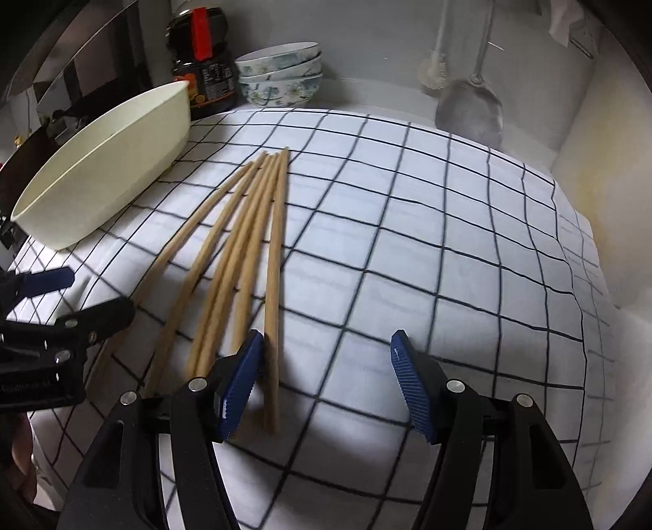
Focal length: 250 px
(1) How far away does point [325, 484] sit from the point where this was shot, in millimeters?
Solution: 86 mm, roughly.
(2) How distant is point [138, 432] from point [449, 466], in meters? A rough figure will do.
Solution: They're about 0.09 m apart.
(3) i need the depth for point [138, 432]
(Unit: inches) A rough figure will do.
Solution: Point [138, 432] sits about 2 in away.
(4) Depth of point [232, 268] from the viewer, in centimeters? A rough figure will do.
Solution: Close to 14 cm.
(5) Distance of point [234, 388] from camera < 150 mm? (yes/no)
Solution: Yes
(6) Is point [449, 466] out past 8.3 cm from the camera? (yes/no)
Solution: No
